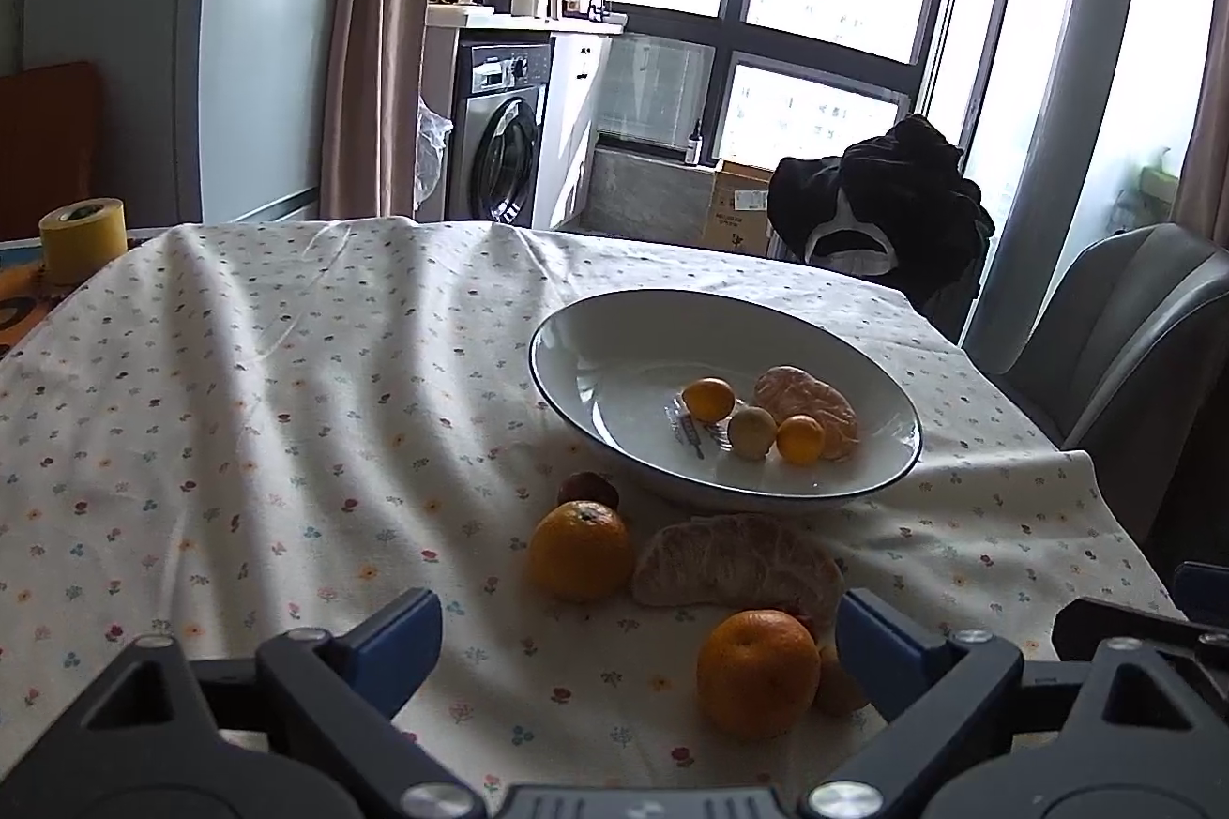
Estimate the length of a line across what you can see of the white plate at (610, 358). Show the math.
Physical size ≈ 20.0 cm
Edge pixels: (530, 351), (916, 458)
Size in pixels = √((916 - 530)² + (458 - 351)²) = 401 px
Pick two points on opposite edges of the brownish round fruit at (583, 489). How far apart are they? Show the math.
Physical size ≈ 2.4 cm
Edge pixels: (560, 487), (617, 492)
Size in pixels = √((617 - 560)² + (492 - 487)²) = 57 px
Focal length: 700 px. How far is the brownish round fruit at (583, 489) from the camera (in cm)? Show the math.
Depth = focal length · physical size / size in pixels = 700 · 2.4 / 57 = 29.5 cm
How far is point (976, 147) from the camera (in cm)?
175.7
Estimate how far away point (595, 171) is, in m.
2.900
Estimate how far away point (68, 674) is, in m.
0.176
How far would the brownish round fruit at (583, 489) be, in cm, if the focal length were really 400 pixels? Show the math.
Depth = focal length · physical size / size in pixels = 400 · 2.4 / 57 = 16.8 cm
